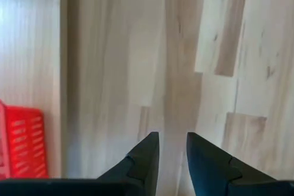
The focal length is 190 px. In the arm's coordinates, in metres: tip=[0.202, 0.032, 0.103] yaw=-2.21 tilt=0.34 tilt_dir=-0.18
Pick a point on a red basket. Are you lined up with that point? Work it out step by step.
Red basket: at (3, 142)
Where the gripper would land: (183, 119)
Error right in the picture ~ -0.141 m
Error up in the picture ~ -0.009 m
Picture right, in the arm's axes = (cos(yaw), sin(yaw)) = (cos(-2.21), sin(-2.21)) = (-0.597, -0.803)
Picture up, in the arm's axes = (-sin(yaw), cos(yaw)) = (0.803, -0.597)
Move = error right * picture right + error up * picture up = -0.141 * (-0.597, -0.803) + (-0.009) * (0.803, -0.597) = (0.077, 0.119) m
New position = tip + move = (0.202, 0.032) + (0.077, 0.119) = (0.279, 0.151) m
Length of the move = sqrt(0.077**2 + 0.119**2) = 0.142 m
Lined up (within 0.02 m)? 0.142 >= 0.02, so no
